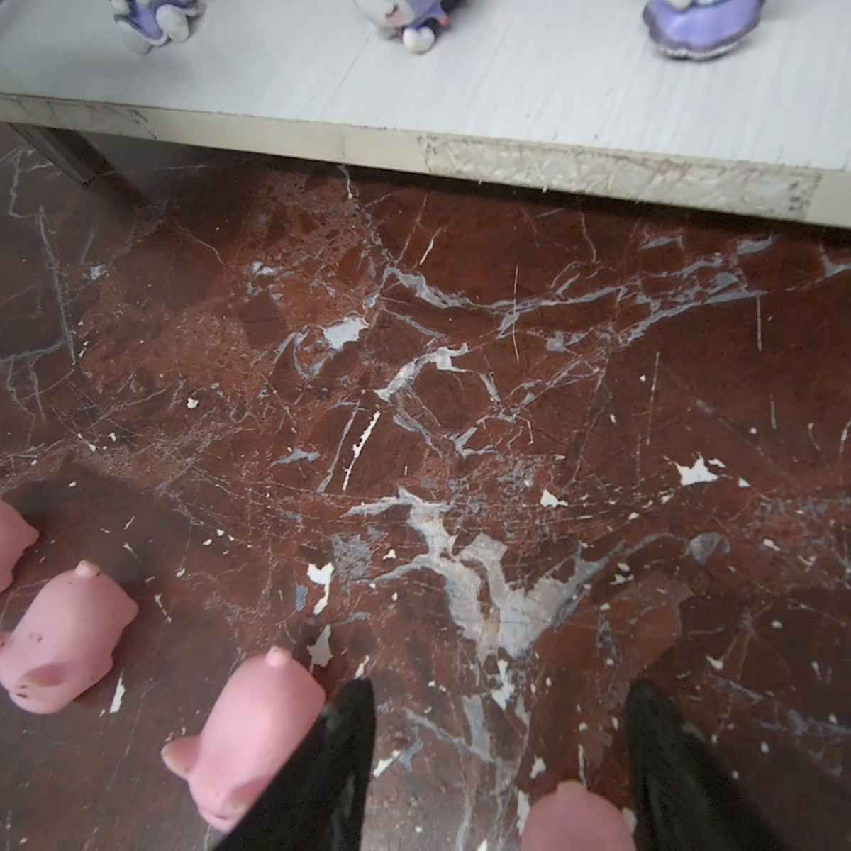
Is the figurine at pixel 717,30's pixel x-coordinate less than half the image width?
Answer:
no
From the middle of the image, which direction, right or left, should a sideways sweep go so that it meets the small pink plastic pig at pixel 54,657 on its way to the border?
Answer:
left
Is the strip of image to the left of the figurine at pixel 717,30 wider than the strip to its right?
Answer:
yes
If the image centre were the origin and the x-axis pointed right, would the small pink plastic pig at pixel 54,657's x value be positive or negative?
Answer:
negative
